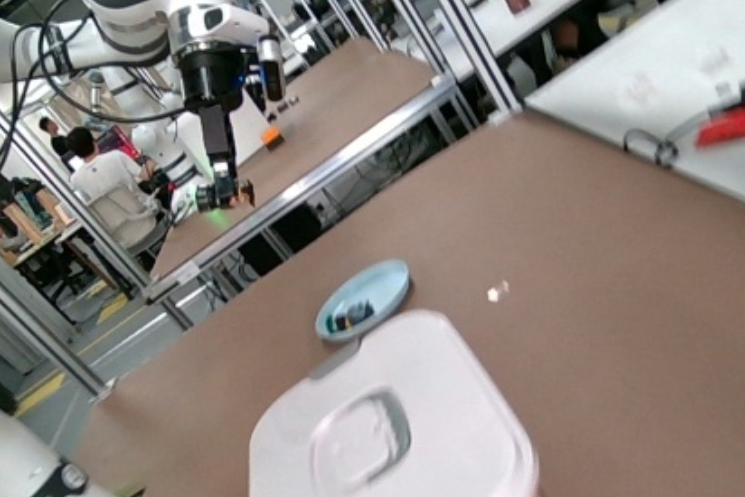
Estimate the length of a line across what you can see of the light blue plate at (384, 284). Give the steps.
Actual size ~ 18.3 cm
Opposite edges: (319, 335), (407, 269)
Size in the image = sqrt((407 - 319)**2 + (335 - 269)**2) = 110 px
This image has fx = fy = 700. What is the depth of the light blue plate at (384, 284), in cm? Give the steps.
Depth = focal length * actual size / size in the image = 700 * 18.3 / 110 = 116.5 cm
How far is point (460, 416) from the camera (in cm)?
55.2
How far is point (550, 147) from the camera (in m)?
1.252
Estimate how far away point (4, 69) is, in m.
0.762
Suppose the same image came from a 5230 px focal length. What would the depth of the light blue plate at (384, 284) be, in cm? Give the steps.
Depth = focal length * actual size / size in the image = 5230 * 18.3 / 110 = 870.1 cm
